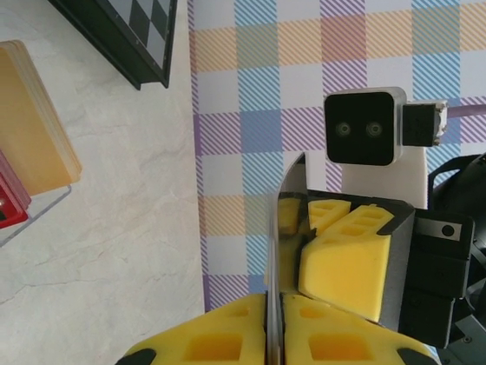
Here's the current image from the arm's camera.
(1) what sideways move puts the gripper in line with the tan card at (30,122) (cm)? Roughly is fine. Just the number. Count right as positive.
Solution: -14
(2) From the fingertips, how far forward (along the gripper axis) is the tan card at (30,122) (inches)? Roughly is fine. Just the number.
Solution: 5
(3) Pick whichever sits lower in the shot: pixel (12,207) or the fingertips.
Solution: the fingertips
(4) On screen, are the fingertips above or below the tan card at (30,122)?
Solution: below
